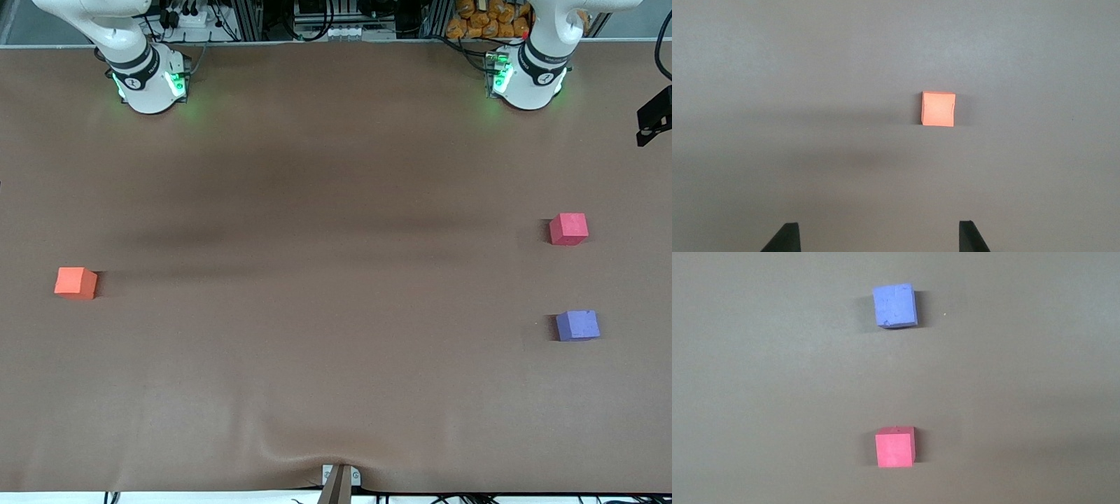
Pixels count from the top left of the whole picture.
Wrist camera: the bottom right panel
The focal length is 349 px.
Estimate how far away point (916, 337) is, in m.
0.614
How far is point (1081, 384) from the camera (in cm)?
62.0
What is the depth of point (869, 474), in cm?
67.0
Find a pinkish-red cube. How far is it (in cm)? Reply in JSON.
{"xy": [895, 448], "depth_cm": 59.8}
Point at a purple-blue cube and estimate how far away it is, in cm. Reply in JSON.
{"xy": [895, 306], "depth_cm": 55.0}
